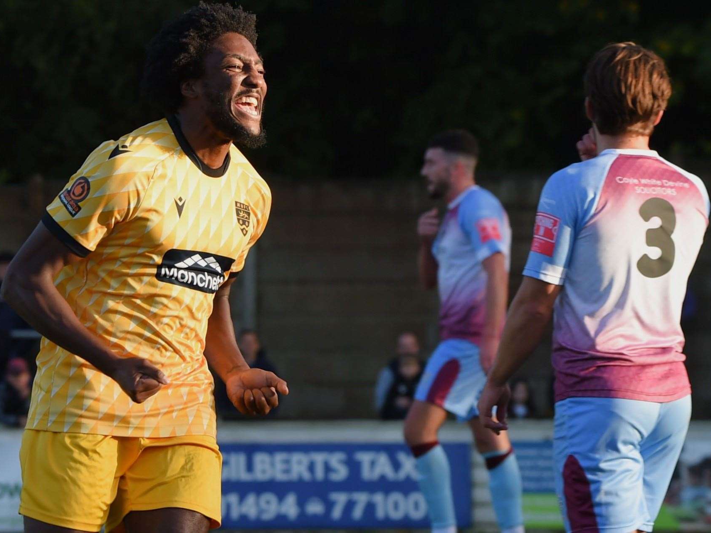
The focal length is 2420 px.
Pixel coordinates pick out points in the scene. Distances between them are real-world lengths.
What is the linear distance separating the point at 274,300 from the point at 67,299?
1652 centimetres

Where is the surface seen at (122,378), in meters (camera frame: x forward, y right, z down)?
(6.60, -0.63, 0.31)

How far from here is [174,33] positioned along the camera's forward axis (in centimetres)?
772

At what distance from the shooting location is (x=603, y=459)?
7.51 metres

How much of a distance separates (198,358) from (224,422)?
10.5 m

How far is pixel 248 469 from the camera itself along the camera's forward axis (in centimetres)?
1770

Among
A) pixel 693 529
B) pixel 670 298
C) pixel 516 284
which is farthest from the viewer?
pixel 516 284

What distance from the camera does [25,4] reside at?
24.9 meters

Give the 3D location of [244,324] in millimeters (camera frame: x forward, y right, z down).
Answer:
(23404, -1071, 558)

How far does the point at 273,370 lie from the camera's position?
21498 mm

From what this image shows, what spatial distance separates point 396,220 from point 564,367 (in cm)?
1581

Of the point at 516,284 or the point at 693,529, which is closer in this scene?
the point at 693,529

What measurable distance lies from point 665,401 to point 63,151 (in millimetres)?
18599

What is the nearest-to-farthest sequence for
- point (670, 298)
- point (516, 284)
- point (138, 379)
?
point (138, 379), point (670, 298), point (516, 284)

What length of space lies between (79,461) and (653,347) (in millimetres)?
1912

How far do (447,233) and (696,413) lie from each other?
983 centimetres

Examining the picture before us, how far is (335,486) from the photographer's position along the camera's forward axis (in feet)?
57.8

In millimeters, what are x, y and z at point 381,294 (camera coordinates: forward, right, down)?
(23704, 259, 277)

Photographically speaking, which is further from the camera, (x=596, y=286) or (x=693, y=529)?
(x=693, y=529)

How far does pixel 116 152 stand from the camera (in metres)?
7.07

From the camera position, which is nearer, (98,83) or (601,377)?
(601,377)

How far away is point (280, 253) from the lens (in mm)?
23748

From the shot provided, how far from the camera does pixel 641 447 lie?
7.78 m
